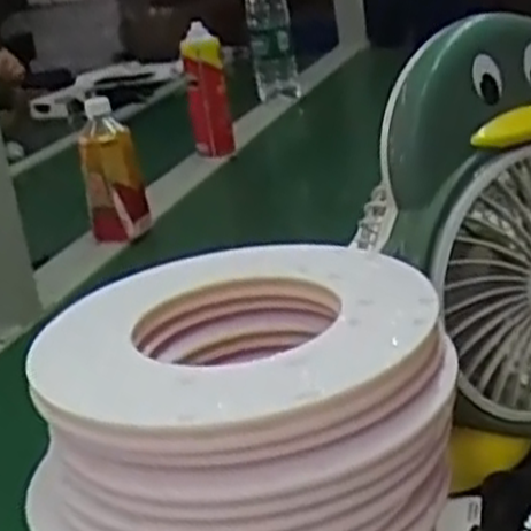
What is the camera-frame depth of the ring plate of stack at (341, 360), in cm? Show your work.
Edge pixels: (28, 381), (438, 295)
Physical span across the view ≈ 20.2 cm
Span in pixels = sqrt((438 - 28)^2 + (381 - 295)^2) = 419 px
Focal length ≈ 910 px
Distance = focal length * physical span / span in pixels = 910 * 20.2 / 419 = 43.9 cm
